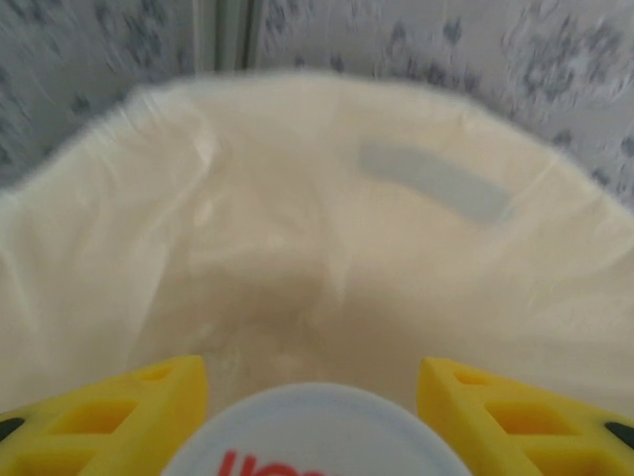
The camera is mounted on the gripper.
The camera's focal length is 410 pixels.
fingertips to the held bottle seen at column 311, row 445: 1.2 in
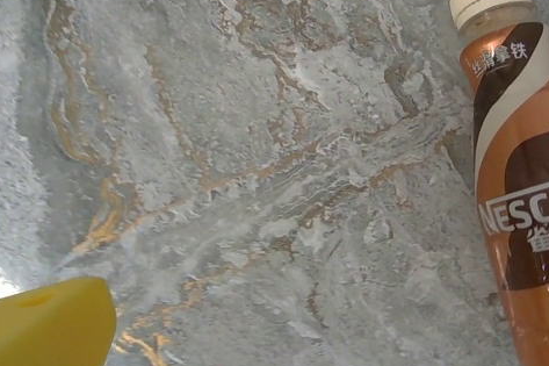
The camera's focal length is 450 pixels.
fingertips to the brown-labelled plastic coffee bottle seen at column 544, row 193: 3.5 in
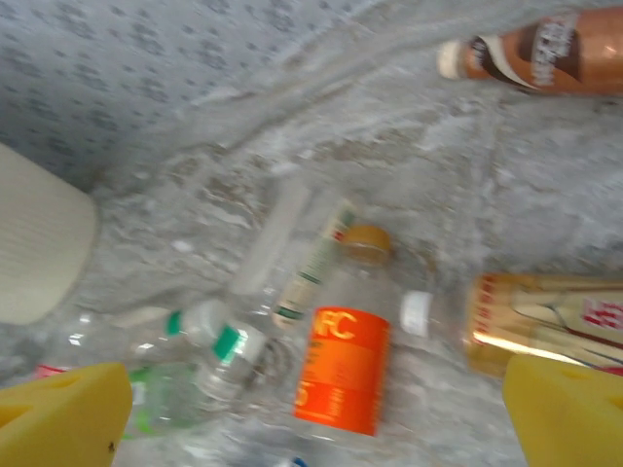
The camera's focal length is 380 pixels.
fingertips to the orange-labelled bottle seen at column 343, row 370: 6.4 in
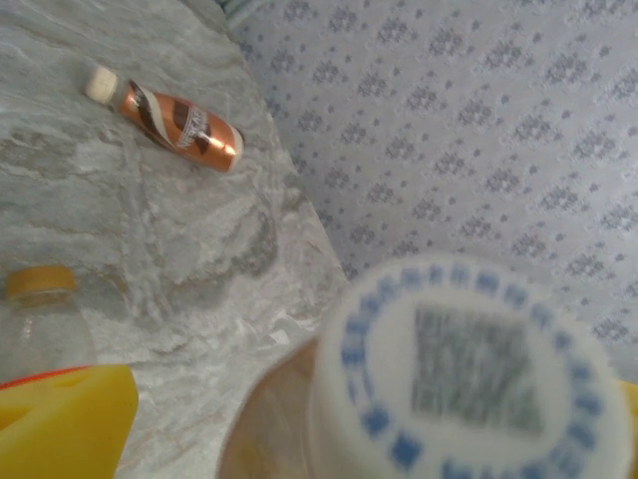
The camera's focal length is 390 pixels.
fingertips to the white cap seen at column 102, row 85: 15.5 in
